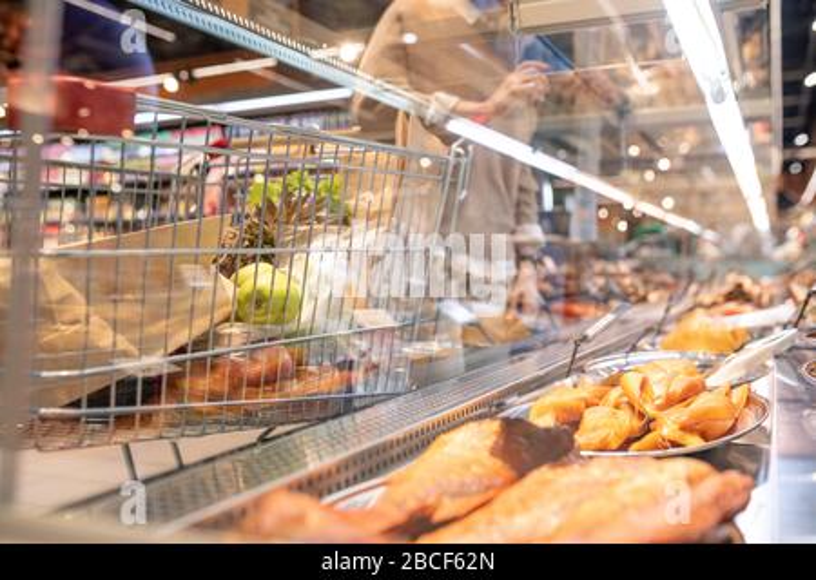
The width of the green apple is 0.08 meters.
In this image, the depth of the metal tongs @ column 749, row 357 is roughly 1.45 meters.
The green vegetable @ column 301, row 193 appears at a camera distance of 1.40 meters.
